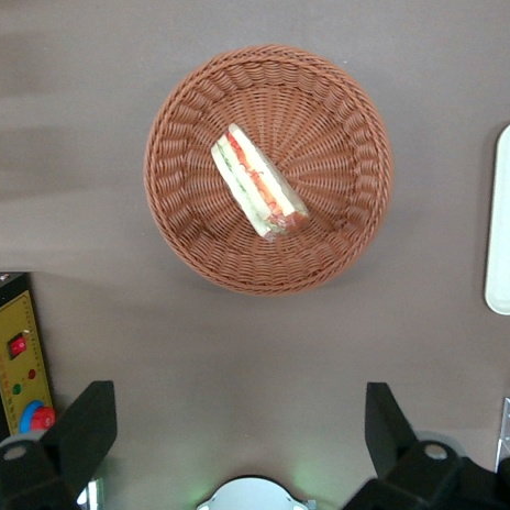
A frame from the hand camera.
Query: With x right, y down, z forward as the camera axes, give the position of the sandwich relative to the gripper's fingertips in inches.
Result: (-0.2, -5.0, 11.7)
